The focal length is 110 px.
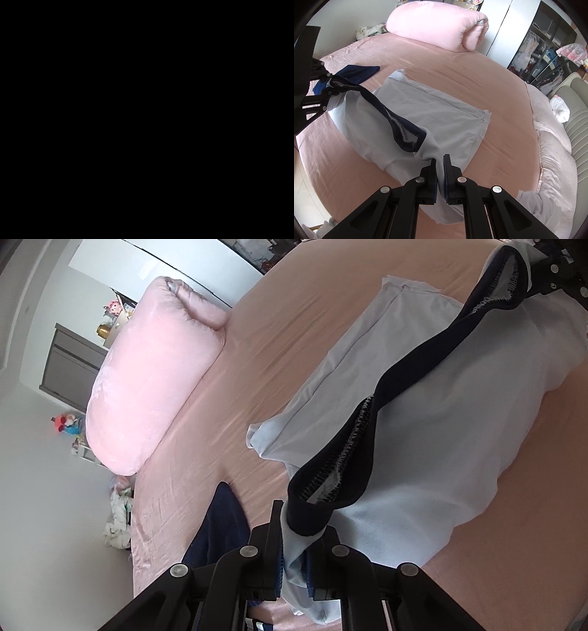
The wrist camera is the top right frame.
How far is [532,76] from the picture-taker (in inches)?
52.20

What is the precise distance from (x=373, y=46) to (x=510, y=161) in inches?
38.04

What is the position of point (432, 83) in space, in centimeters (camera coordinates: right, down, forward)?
(-3.0, -15.4, 37.6)

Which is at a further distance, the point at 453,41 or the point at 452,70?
the point at 453,41

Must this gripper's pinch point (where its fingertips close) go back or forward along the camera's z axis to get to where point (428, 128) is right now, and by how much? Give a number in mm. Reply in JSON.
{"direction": "forward", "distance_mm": 131}

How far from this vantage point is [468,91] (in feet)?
1.322

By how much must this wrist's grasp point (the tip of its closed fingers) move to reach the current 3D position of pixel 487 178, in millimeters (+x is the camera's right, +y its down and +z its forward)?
(106, 83, 101)

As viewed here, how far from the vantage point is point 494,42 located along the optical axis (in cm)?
133.3

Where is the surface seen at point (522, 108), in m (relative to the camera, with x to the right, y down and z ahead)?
(0.427, -0.101, 0.478)

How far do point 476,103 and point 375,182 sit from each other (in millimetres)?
368

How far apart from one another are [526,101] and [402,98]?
0.710 meters

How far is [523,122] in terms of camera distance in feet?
1.338

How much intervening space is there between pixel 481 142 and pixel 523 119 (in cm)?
31.5

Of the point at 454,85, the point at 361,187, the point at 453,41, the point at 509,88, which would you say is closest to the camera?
the point at 361,187

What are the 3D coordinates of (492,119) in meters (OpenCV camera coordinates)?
(0.172, -0.027, 0.350)

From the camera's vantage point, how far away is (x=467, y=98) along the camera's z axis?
1.233 ft

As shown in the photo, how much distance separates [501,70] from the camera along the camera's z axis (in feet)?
2.402

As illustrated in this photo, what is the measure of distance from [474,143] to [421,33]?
3.074 feet

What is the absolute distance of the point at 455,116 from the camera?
305 mm

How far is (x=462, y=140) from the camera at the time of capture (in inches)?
10.23

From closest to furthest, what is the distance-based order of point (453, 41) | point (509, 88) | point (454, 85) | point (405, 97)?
1. point (405, 97)
2. point (454, 85)
3. point (509, 88)
4. point (453, 41)

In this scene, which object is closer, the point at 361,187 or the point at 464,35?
the point at 361,187

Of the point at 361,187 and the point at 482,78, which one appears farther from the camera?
the point at 482,78

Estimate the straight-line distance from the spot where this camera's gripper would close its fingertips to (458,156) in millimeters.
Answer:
117

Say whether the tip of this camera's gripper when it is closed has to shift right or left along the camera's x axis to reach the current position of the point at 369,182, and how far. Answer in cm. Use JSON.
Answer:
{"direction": "left", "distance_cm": 13.9}

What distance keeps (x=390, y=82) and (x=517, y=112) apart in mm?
535

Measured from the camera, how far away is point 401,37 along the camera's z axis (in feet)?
2.280
